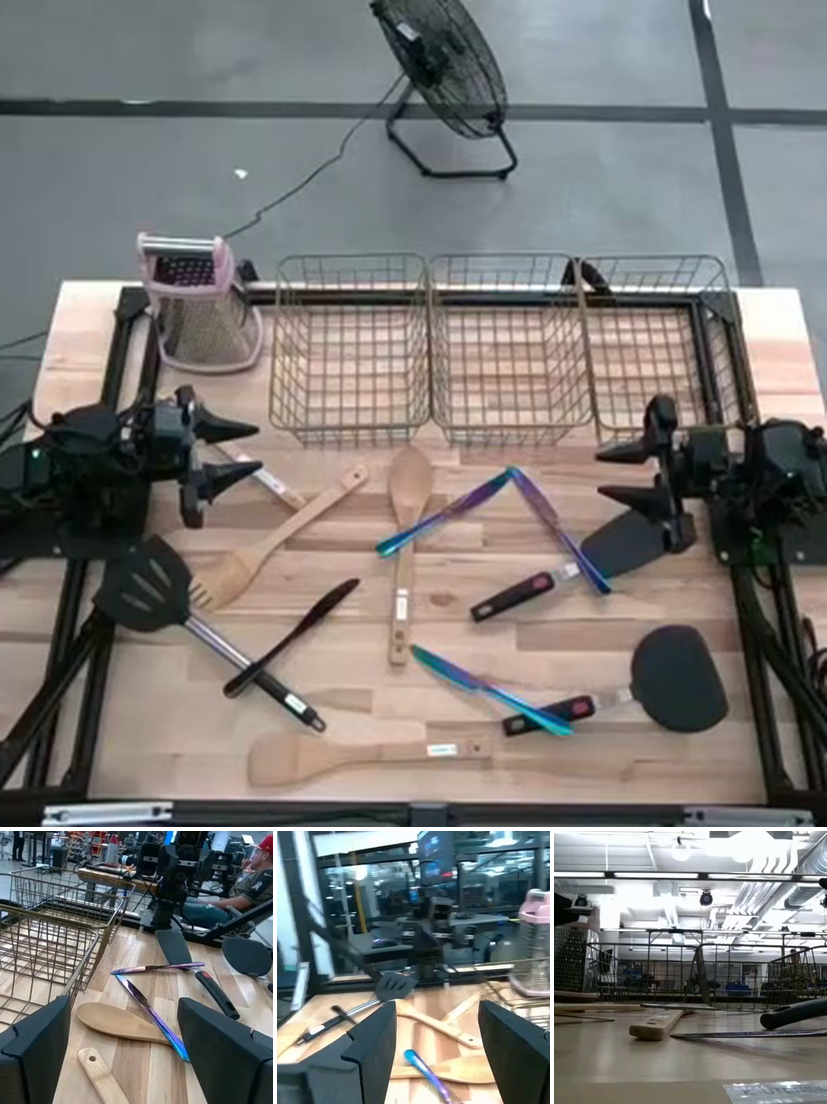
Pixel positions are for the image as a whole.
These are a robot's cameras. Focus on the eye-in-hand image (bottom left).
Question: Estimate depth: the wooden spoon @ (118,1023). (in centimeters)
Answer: The wooden spoon @ (118,1023) sits about 35.2 centimeters away.

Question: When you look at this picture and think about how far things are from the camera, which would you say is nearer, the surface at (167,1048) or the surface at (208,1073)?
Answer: The surface at (208,1073), I think.

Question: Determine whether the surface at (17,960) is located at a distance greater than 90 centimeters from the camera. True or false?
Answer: False

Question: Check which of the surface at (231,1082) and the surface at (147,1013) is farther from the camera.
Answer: The surface at (147,1013), I'd say.

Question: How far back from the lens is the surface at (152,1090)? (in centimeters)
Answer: Its depth is about 28.0 centimeters.

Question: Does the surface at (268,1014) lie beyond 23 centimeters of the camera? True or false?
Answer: True

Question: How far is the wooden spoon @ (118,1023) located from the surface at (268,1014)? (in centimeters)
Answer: Around 29.7 centimeters.

